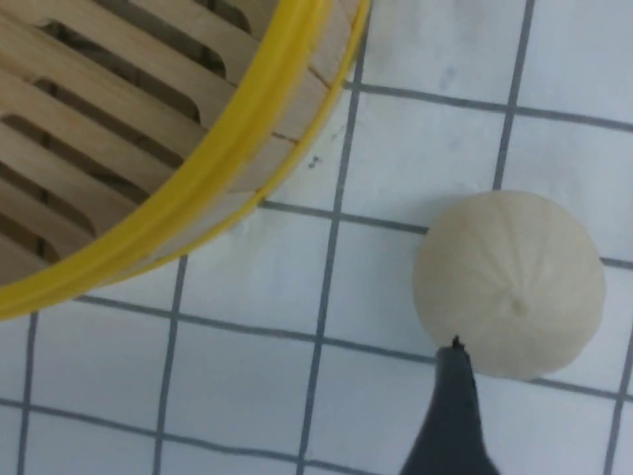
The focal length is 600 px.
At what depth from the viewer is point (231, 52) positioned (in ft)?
0.543

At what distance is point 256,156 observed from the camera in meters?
0.151

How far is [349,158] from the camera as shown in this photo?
0.189 metres

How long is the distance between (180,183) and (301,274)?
2.82 inches

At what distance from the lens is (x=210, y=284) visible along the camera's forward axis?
0.656 feet

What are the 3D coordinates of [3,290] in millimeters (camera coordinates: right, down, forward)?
(-68, 12, 138)

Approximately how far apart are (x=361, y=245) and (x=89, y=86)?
91 mm

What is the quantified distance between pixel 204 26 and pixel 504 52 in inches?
3.47

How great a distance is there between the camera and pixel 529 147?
0.180 metres

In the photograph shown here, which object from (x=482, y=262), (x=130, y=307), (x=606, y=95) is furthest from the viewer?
(x=130, y=307)

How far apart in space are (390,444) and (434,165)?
0.092 m

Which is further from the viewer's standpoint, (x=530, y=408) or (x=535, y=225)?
(x=530, y=408)

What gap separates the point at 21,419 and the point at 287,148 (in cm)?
13.6

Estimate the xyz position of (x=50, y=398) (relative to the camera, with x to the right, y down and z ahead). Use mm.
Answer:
(-90, 55, 213)

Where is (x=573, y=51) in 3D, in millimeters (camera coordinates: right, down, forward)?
(77, -56, 176)

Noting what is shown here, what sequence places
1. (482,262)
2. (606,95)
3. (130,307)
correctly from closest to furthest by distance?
1. (482,262)
2. (606,95)
3. (130,307)

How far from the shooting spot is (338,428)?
0.645 feet

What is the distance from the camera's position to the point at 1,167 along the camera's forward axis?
184 millimetres

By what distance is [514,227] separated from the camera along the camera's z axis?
15.2 cm

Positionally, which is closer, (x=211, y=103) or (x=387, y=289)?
(x=211, y=103)

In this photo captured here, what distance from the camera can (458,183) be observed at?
184mm

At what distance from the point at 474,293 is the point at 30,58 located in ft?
0.459

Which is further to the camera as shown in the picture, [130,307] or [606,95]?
[130,307]
